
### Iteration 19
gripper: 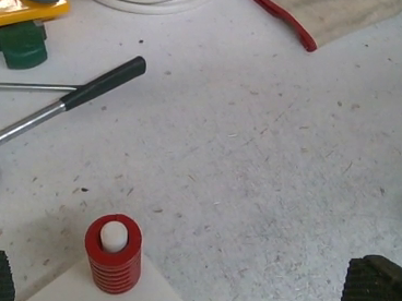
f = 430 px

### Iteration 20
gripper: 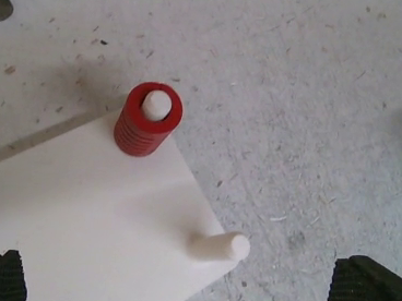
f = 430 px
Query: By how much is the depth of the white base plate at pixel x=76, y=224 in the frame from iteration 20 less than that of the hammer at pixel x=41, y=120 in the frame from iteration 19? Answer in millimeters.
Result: 102 millimeters
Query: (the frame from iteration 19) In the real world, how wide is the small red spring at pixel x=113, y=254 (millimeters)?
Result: around 27 millimeters
